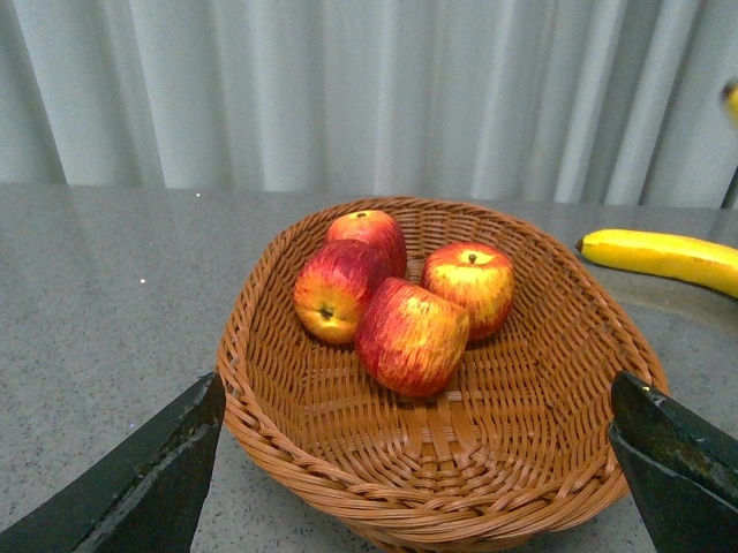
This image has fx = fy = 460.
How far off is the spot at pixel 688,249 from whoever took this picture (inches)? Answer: Maybe 17.5 inches.
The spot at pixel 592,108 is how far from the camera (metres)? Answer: Its depth is about 0.596 metres.
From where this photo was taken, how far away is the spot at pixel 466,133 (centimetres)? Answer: That's 64.1 centimetres.
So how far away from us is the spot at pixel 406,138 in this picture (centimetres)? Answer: It's 64.2 centimetres away.
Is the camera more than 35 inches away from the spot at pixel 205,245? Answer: nope
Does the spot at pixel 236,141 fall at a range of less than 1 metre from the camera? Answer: yep
